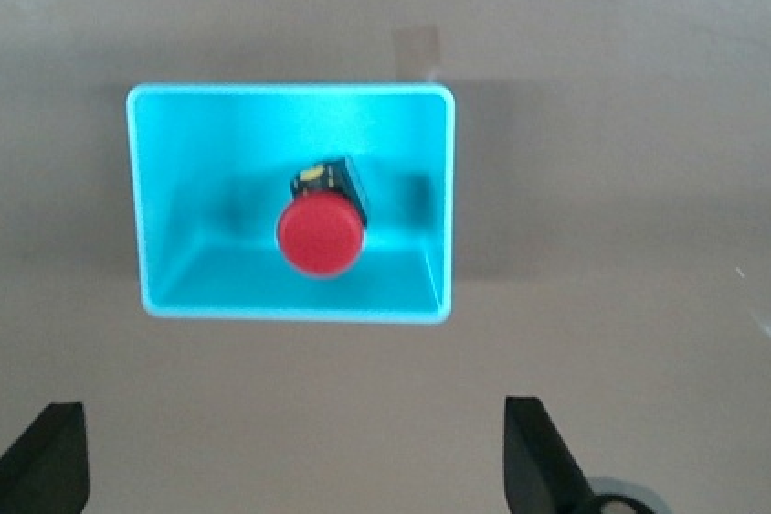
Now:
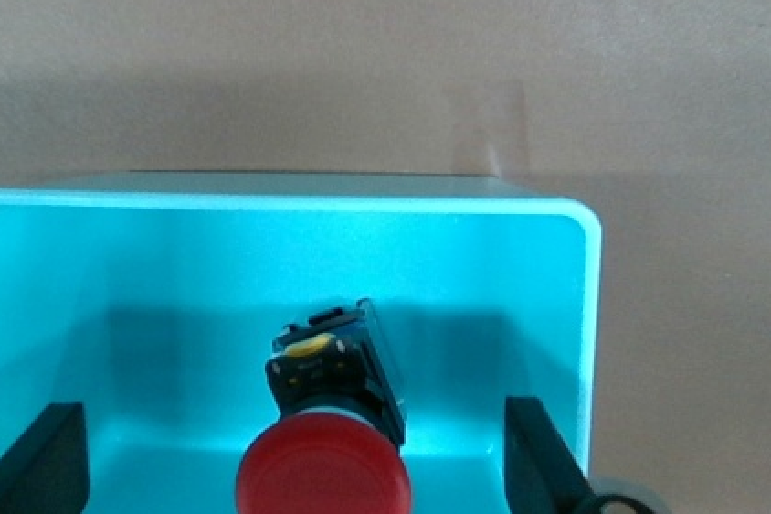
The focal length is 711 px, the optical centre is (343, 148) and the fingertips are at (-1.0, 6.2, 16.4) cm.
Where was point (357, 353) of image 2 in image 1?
[338, 176]
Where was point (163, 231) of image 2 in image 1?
[227, 115]
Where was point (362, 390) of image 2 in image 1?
[339, 189]
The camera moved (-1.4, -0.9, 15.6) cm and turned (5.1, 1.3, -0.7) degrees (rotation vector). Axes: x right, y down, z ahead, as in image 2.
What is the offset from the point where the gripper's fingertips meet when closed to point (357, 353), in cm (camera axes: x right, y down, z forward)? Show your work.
Same point in image 1: (338, 176)
Lens distortion: small
Corrected for the turn = (338, 176) rotated by (-5.1, -1.3, 0.7) degrees = (321, 240)
Disparity in y = 240 − 353 = -113 px
Pixels from centre = 240 − 148 = 92 px
Depth = (focal length × move down − pixels from centre × move ahead) / disparity = (711 × (-0.9) − 92 × 15.6) / (-113) = (-639.9 − 1435.2) / (-113) = -2075.1 / (-113) = 18.4 cm
Right of the camera = (x − centre x) × depth / focal length = (357 − 343) × 18.4 / 711 = 0.4 cm
Down from the camera = (y − centre y) × depth / focal length = (353 − 148) × 18.4 / 711 = 5.3 cm
Offset = (right, down, depth) − fingertips = (0.4, 5.3, 18.4) − (-1.0, 6.2, 16.4) = (1.4, -0.9, 2.0) cm
Is that point where the fingertips would close? no
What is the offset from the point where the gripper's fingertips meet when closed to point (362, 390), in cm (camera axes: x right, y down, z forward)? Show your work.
Same point in image 1: (339, 189)
Lens distortion: small
Corrected for the turn = (339, 189) rotated by (-5.1, -1.3, 0.7) degrees = (322, 253)
Disparity in y = 253 − 390 = -137 px
Pixels from centre = 253 − 148 = 105 px
Depth = (focal length × move down − pixels from centre × move ahead) / disparity = (711 × (-0.9) − 105 × 15.6) / (-137) = (-639.9 − 1638) / (-137) = -2277.9 / (-137) = 16.6 cm
Right of the camera = (x − centre x) × depth / focal length = (362 − 343) × 16.6 / 711 = 0.4 cm
Down from the camera = (y − centre y) × depth / focal length = (390 − 148) × 16.6 / 711 = 5.7 cm
Offset = (right, down, depth) − fingertips = (0.4, 5.7, 16.6) − (-1.0, 6.2, 16.4) = (1.4, -0.5, 0.2) cm
Is that point where the fingertips would close? yes
